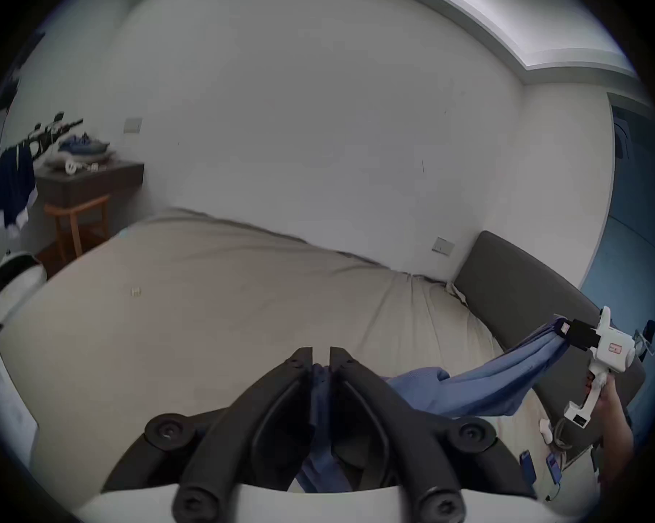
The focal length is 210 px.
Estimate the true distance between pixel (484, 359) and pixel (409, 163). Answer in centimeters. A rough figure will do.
106 centimeters
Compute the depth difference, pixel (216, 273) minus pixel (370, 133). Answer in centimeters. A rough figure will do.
-30 centimeters
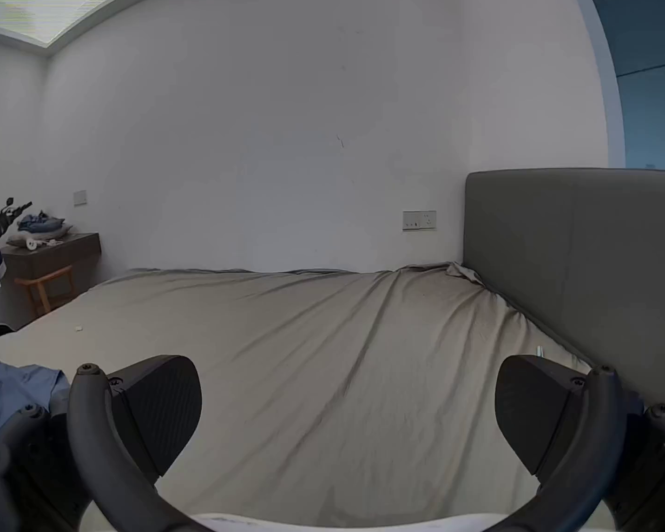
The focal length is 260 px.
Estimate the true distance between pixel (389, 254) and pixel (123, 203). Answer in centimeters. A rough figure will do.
161 centimeters
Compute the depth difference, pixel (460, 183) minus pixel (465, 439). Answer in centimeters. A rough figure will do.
83 centimeters
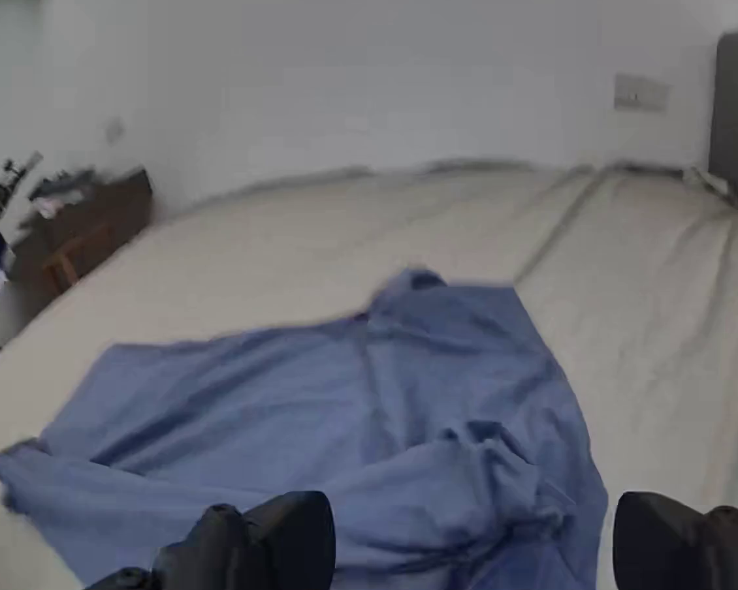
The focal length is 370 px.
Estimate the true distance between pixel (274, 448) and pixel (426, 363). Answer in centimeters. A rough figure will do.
15 centimeters
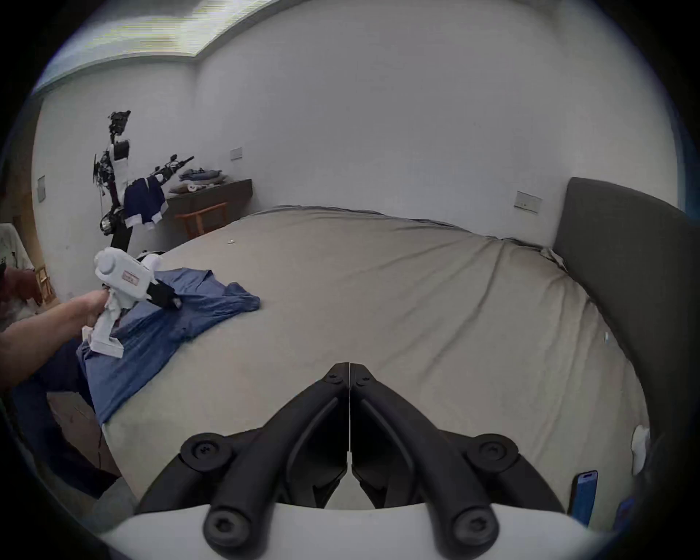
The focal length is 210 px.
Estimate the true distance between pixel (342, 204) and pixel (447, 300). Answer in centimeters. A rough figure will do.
106 centimeters
